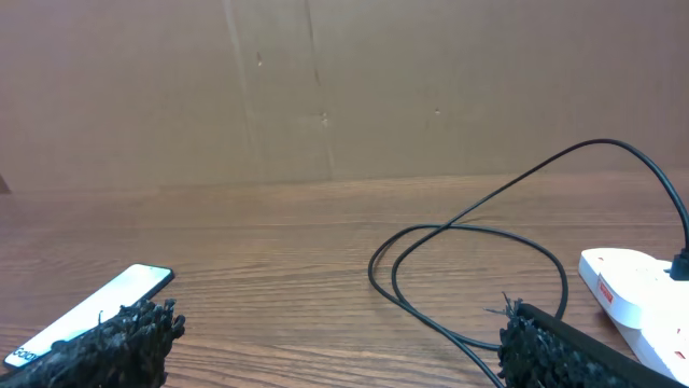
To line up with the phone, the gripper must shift left.
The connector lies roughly 31.2 centimeters from the fingertips.
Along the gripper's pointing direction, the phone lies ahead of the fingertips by 26.6 centimeters.
